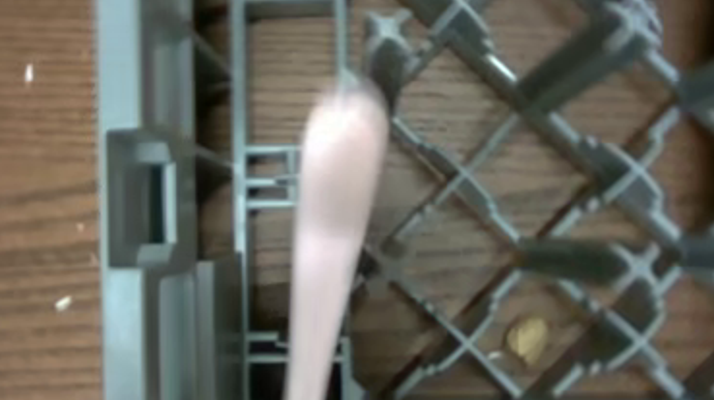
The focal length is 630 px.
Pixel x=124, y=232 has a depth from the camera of 129mm.
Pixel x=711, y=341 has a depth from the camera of 220mm.
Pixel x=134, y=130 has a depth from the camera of 127mm.
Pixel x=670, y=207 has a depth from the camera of 221mm.
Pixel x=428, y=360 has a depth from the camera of 218mm.
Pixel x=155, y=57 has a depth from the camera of 137mm.
